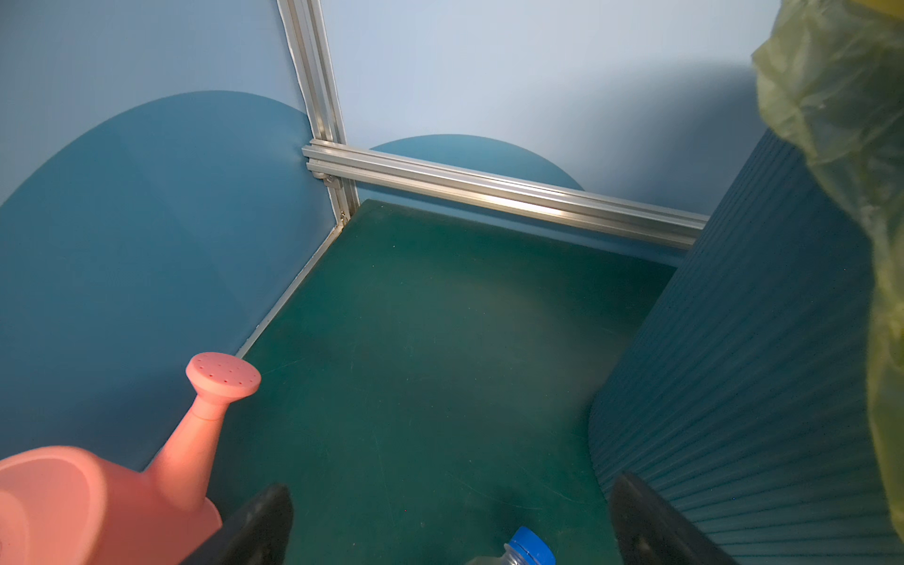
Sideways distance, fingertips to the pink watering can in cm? Left: 18 centimetres.
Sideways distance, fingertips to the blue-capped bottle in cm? Right: 6 centimetres.
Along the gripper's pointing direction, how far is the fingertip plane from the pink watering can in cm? 4 centimetres.
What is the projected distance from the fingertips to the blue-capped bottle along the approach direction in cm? 6 centimetres.
